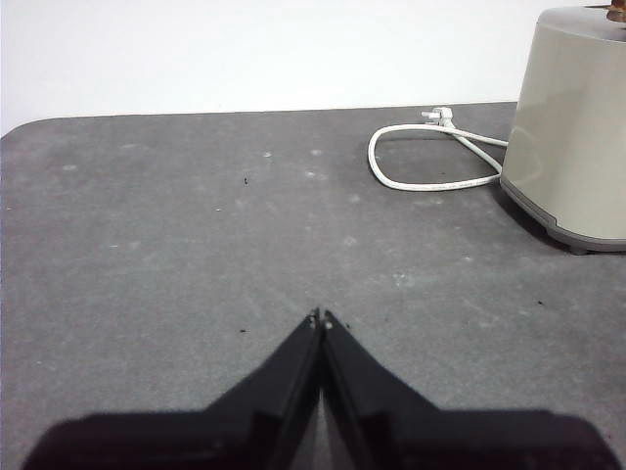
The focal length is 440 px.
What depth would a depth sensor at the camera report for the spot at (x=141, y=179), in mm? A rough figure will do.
about 512 mm
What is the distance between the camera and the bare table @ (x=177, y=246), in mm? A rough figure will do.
about 395 mm
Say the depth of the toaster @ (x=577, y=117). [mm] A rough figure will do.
about 343 mm
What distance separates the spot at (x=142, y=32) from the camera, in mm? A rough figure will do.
about 667 mm
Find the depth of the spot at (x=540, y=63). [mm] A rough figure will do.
about 382 mm
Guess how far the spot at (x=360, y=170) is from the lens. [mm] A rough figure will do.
about 539 mm
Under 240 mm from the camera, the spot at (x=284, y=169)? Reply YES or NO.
NO
